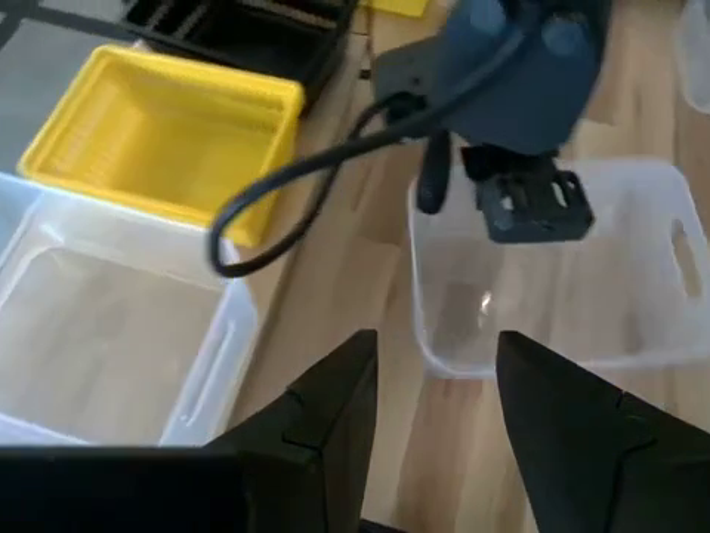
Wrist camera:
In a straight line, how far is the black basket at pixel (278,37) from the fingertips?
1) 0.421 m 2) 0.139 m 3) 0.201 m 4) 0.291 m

1) 0.421 m

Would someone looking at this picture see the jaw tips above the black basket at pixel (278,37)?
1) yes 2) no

2) no

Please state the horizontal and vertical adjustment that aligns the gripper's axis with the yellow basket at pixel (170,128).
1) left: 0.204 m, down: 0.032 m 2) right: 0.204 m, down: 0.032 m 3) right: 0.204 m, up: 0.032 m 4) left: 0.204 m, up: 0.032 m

4) left: 0.204 m, up: 0.032 m

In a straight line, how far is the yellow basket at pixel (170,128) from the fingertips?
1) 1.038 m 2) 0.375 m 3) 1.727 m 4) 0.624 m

2) 0.375 m

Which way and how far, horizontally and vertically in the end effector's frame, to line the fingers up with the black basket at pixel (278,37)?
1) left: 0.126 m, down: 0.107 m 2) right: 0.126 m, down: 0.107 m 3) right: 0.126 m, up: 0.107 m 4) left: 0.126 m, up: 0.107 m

4) left: 0.126 m, up: 0.107 m

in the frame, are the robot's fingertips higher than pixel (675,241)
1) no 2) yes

1) no

